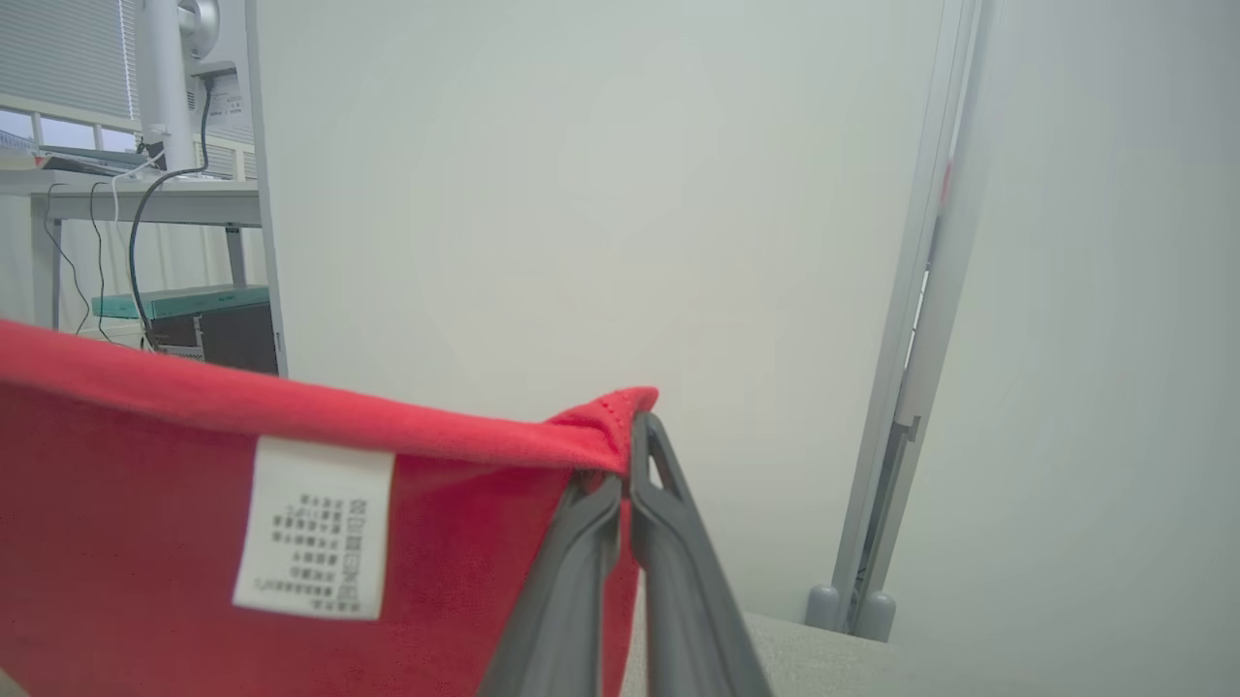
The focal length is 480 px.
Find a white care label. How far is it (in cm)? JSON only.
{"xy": [226, 109], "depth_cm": 96.3}
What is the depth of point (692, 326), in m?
0.634
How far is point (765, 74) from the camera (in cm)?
53.9
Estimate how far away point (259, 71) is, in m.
0.718
